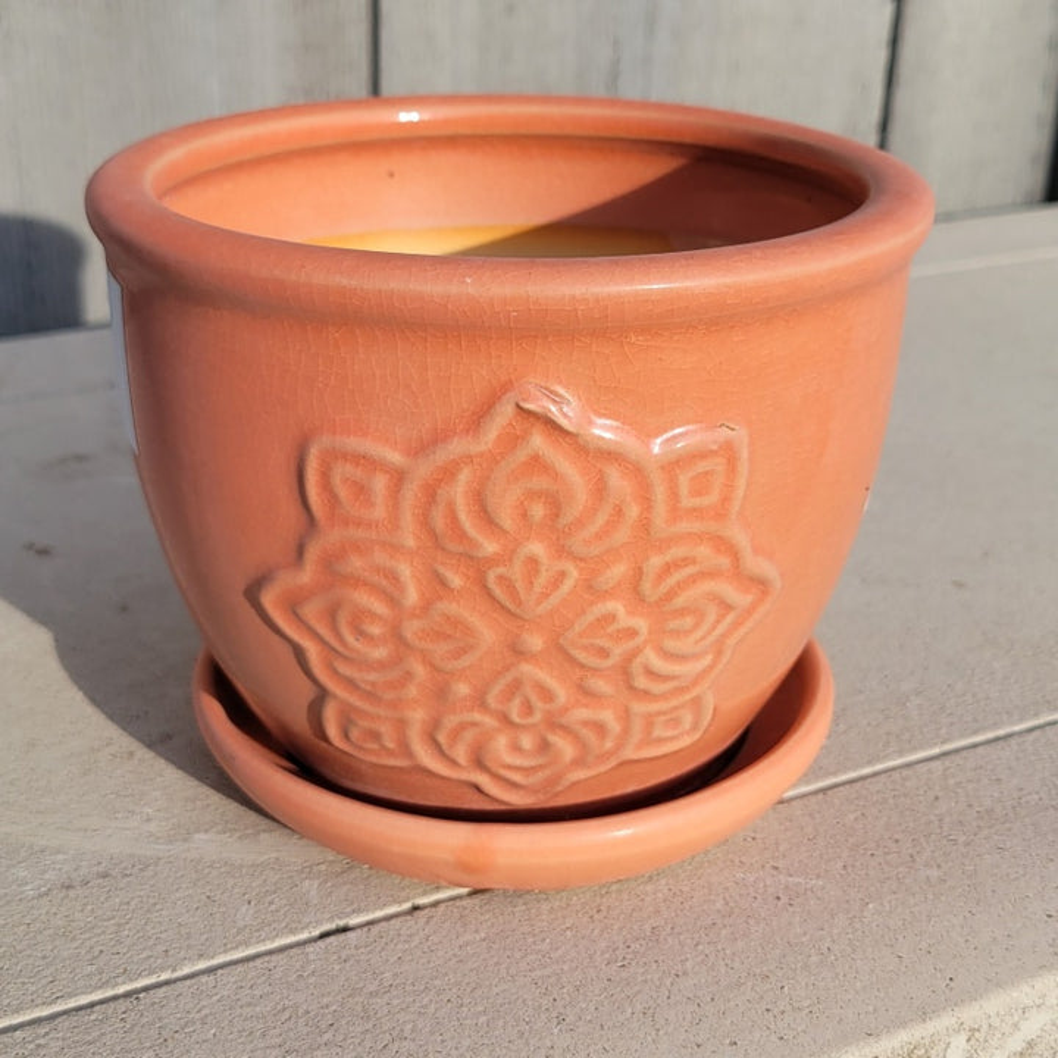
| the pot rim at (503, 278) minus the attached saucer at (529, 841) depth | -6 cm |
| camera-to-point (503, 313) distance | 37 cm |
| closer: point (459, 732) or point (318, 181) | point (459, 732) |
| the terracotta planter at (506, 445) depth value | 38 cm |
